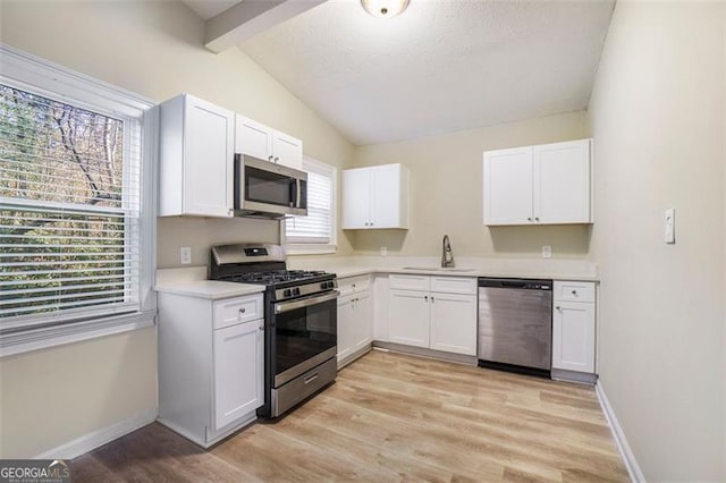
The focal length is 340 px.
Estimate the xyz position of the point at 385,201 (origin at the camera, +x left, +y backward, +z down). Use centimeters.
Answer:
(-26, -402, -48)

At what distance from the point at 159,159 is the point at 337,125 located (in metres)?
2.28

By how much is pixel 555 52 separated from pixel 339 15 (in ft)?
5.57

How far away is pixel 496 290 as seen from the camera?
3139mm

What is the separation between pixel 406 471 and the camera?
5.84 feet

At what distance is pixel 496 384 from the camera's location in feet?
9.32

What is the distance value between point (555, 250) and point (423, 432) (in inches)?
93.2

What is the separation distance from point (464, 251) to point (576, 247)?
1097mm

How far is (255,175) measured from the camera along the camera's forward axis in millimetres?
2600

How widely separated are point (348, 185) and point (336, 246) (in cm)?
78

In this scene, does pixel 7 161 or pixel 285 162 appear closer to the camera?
pixel 7 161

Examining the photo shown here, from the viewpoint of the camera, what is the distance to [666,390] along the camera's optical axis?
1351 mm

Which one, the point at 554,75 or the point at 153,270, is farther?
the point at 554,75

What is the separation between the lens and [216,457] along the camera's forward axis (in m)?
1.90

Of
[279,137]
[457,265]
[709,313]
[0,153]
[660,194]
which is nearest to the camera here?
[709,313]

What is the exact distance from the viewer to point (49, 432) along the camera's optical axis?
71.6 inches

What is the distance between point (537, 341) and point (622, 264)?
120 centimetres

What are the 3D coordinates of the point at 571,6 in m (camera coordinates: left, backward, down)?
(-1.39, -2.26, -1.57)

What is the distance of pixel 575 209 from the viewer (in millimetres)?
3098

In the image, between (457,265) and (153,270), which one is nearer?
(153,270)

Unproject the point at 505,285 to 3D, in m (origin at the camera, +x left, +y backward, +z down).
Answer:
(-1.30, -3.11, 0.40)

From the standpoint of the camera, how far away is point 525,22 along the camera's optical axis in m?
2.39

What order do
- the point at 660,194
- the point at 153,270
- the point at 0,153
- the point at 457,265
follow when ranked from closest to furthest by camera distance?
the point at 660,194 < the point at 0,153 < the point at 153,270 < the point at 457,265
